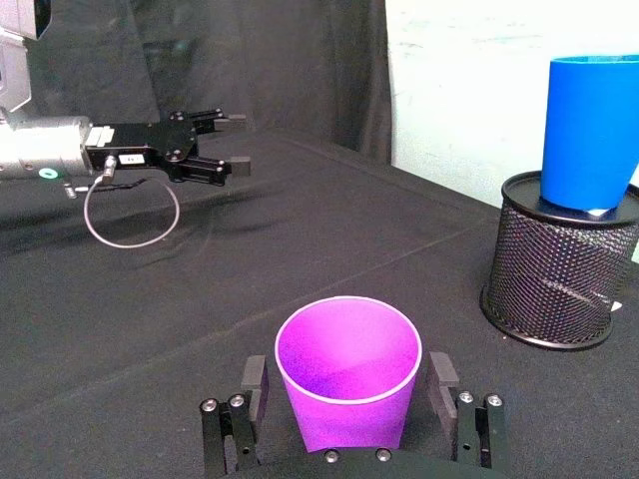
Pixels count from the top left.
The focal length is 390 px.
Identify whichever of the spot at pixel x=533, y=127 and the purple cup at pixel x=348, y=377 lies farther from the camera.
the spot at pixel x=533, y=127
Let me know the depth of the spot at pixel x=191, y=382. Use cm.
roughly 26.1 centimetres
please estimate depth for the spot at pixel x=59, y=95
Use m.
roughly 0.671 metres
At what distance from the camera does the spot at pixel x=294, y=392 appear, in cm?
roughly 14.5 centimetres
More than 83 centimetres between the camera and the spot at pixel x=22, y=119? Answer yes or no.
no
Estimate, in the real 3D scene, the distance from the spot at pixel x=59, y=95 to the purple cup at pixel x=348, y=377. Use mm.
roughly 743 millimetres
